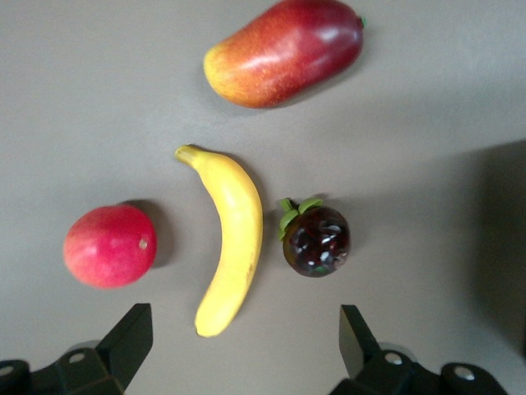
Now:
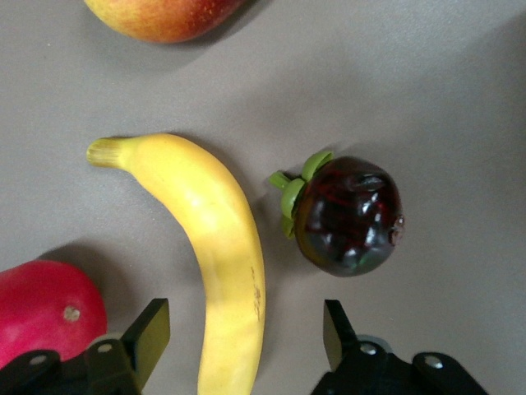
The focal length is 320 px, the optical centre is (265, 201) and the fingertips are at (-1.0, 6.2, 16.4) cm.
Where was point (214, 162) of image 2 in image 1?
[250, 184]
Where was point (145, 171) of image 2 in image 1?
[208, 177]
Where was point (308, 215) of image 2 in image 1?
[293, 234]
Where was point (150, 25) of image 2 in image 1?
[237, 101]
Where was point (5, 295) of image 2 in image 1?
[112, 222]
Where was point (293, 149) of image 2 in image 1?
[302, 187]
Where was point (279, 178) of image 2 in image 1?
[286, 203]
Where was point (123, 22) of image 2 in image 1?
[223, 94]
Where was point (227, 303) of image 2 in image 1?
[231, 268]
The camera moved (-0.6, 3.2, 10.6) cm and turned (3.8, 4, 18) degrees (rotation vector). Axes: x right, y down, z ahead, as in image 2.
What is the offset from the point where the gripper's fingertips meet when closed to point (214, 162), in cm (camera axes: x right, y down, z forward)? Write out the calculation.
Match in image 1: (250, 184)
Lens distortion: small
Corrected for the turn = (250, 184) rotated by (-3.8, -4, -18) degrees = (227, 214)
Parallax in y = 214 - 162 = 52 px
Pixels from centre = 214 - 201 = 13 px
Depth = (focal length × move down - pixels from centre × move ahead) / parallax = (320 × 3.2 - 13 × 10.6) / 52 = (1024 - 137.8) / 52 = 886.2 / 52 = 17.0 cm
Right of the camera = (x - centre x) × depth / focal length = (214 - 265) × 17.0 / 320 = -2.7 cm
Down from the camera = (y - centre y) × depth / focal length = (162 - 201) × 17.0 / 320 = -2.1 cm
From the fingertips = (right, down, depth) - fingertips = (-2.7, -2.1, 17.0) - (-1.0, 6.2, 16.4) = (-1.7, -8.3, 0.6) cm
Between the fingers? no
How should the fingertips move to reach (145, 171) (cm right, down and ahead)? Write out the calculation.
Match in image 1: (208, 177)
Lens distortion: small
Corrected for the turn = (208, 177) rotated by (-3.8, -4, -18) degrees = (184, 220)
Parallax in y = 220 - 171 = 49 px
Pixels from centre = 220 - 201 = 19 px
Depth = (focal length × move down - pixels from centre × move ahead) / parallax = (320 × 3.2 - 19 × 10.6) / 49 = (1024 - 201.4) / 49 = 822.6 / 49 = 16.8 cm
Right of the camera = (x - centre x) × depth / focal length = (145 - 265) × 16.8 / 320 = -6.3 cm
Down from the camera = (y - centre y) × depth / focal length = (171 - 201) × 16.8 / 320 = -1.6 cm
From the fingertips = (right, down, depth) - fingertips = (-6.3, -1.6, 16.8) - (-1.0, 6.2, 16.4) = (-5.3, -7.8, 0.4) cm
Between the fingers? no
